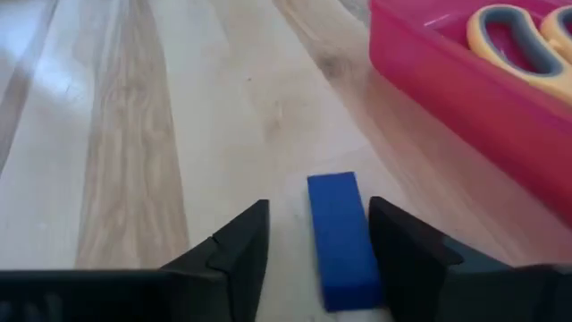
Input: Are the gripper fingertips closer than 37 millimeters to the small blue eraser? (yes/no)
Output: Yes.
